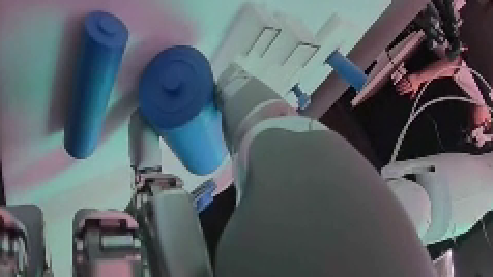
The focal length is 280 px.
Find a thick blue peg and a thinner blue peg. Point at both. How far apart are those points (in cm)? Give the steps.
Thick blue peg: pixel (187, 110), depth ≈ 12.0 cm
Thinner blue peg: pixel (94, 85), depth ≈ 8.2 cm
Offset across the image ≈ 2.6 cm
Depth offset = 12.0 - 8.2 = 3.8 cm
Straight-line distance = √(offset across the image² + depth offset²) = √(2.6² + 3.8²) = 4.6 cm
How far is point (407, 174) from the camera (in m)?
0.358
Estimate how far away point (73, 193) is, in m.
0.156
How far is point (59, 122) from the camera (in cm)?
10.4
